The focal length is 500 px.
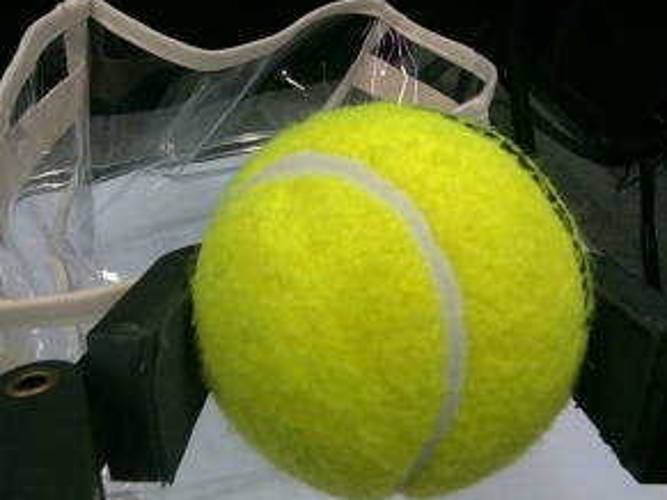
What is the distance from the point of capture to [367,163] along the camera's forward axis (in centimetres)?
6.7

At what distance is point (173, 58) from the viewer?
0.806 ft

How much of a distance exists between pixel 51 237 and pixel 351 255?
0.37m

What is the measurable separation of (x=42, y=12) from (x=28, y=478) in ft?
4.38

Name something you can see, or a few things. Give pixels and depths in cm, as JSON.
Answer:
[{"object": "yellow tennis ball", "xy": [388, 301], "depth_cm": 6.3}]

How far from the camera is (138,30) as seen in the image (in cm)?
24.1

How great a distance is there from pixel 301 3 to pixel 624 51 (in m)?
0.87

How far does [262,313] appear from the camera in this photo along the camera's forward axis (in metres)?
0.07

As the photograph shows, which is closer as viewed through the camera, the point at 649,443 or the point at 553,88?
the point at 649,443

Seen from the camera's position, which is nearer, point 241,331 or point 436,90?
point 241,331

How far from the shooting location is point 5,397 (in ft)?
0.20

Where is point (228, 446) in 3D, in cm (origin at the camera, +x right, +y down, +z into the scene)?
(-6.6, 12.2, 31.2)

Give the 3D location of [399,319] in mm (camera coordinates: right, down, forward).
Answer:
(8, 9, 63)

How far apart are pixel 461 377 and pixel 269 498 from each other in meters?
0.27

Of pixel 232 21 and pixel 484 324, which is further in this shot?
pixel 232 21

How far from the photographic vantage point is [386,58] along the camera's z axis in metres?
0.36

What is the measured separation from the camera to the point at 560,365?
6.9 centimetres

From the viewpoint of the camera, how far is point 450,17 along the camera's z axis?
1.36 m
